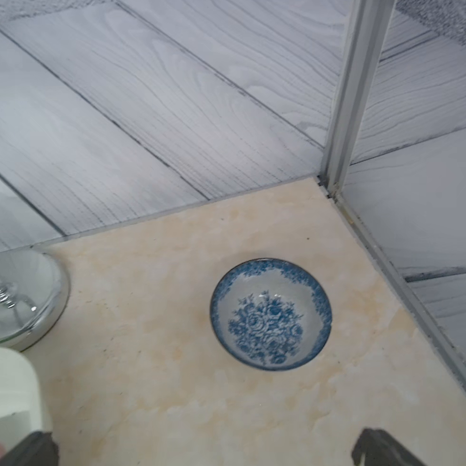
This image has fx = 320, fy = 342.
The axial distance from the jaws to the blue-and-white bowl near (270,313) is 21.7 cm.
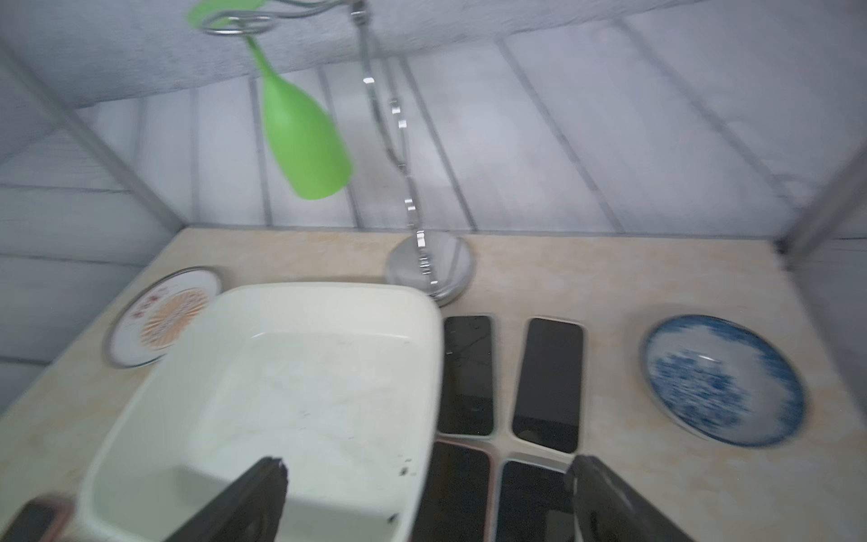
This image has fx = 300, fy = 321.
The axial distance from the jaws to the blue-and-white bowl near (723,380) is 15.8 cm.
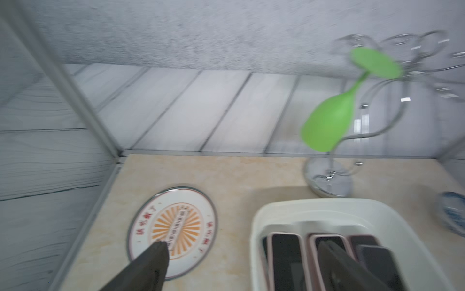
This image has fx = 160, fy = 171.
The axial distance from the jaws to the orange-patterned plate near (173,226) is 19.0 cm.
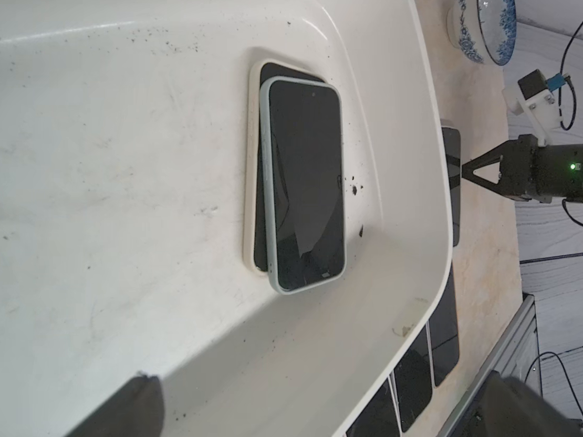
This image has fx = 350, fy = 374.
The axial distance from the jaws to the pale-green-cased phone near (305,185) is 17.9 cm.
